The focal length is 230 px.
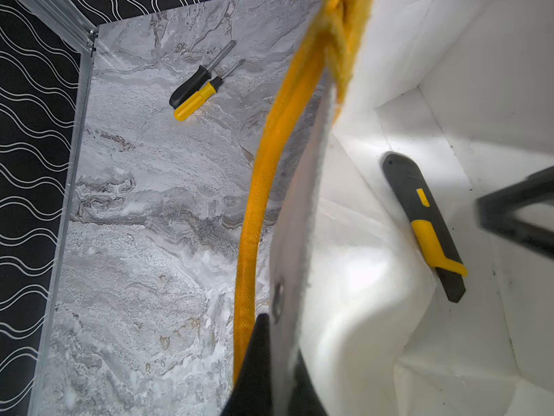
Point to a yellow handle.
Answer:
[254, 215]

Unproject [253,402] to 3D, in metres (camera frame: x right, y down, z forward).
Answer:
(-0.006, 0.045, 0.060)

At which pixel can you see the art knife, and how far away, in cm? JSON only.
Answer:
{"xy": [428, 223], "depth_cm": 26.4}

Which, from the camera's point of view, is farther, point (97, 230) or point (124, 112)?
point (124, 112)

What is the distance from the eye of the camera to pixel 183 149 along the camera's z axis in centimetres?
35.6

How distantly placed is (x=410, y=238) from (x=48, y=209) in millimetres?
544

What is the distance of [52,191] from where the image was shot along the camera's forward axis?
0.389m

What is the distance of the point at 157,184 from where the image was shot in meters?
0.353

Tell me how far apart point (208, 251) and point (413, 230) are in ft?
0.848

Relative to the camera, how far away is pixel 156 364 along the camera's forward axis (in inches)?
11.90

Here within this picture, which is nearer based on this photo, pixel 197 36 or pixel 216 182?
pixel 216 182

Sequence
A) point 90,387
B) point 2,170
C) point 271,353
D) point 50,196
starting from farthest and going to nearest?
point 50,196 > point 2,170 > point 90,387 > point 271,353

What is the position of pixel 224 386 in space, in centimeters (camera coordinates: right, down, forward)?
(-6.2, 19.7, 28.5)

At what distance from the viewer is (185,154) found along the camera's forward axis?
0.354 meters

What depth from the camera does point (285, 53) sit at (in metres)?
0.359

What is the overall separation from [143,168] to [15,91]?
24.0 centimetres

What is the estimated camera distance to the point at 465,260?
0.266 meters

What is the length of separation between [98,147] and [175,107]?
0.153 metres

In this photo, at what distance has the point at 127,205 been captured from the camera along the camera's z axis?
1.165 feet
